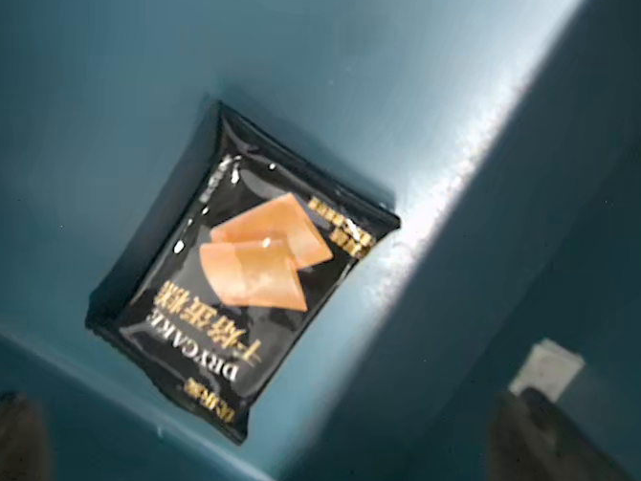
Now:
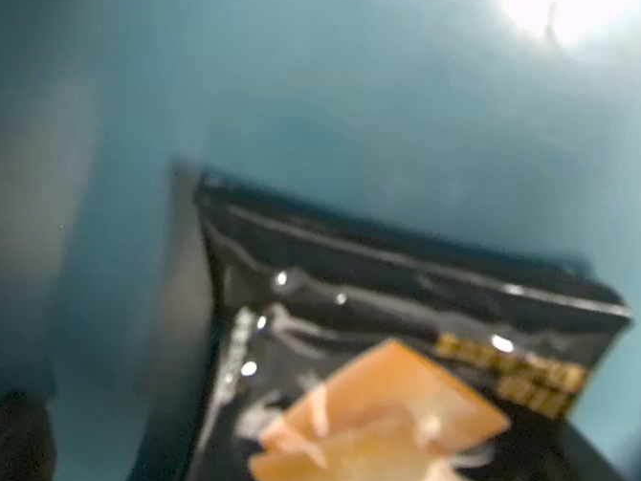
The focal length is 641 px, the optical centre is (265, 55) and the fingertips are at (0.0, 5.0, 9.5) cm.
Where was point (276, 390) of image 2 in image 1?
[223, 213]
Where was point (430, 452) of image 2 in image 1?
[290, 264]
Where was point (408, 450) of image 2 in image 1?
[279, 260]
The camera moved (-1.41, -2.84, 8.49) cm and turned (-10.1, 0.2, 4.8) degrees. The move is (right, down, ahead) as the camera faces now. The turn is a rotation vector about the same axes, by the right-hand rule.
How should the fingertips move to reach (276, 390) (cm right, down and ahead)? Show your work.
Same point in image 1: (223, 213)
Lens distortion: small
Corrected for the turn = (223, 213) rotated by (10.1, -0.2, -4.8) degrees = (230, 100)
Parallax in y = 100 − 390 = -290 px
Pixels from centre = 100 − 55 = 45 px
Depth = (focal length × move down − pixels from centre × move ahead) ÷ parallax = (641 × (-2.84) − 45 × 8.49) ÷ (-290) = (-1820.44 − 382.05) ÷ (-290) = -2202.49 ÷ (-290) = 7.6 cm
Right of the camera ≈ 0.1 cm
Down from the camera ≈ 3.7 cm
From the fingertips = (right, down, depth) − fingertips = (0.1, 3.7, 7.6) − (0.0, 5.0, 9.5) = (0.1, -1.3, -1.9) cm
Between the fingers? no
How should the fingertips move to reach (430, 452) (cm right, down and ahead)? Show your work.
Same point in image 1: (290, 264)
Lens distortion: small
Corrected for the turn = (290, 264) rotated by (10.1, -0.2, -4.8) degrees = (299, 142)
Parallax in y = 142 − 452 = -310 px
Pixels from centre = 142 − 55 = 87 px
Depth = (focal length × move down − pixels from centre × move ahead) ÷ parallax = (641 × (-2.84) − 87 × 8.49) ÷ (-310) = (-1820.44 − 738.63) ÷ (-310) = -2559.07 ÷ (-310) = 8.3 cm
Right of the camera ≈ 2.1 cm
Down from the camera ≈ 4.8 cm
From the fingertips = (right, down, depth) − fingertips = (2.1, 4.8, 8.3) − (0.0, 5.0, 9.5) = (2.1, -0.2, -1.2) cm
Between the fingers? maybe
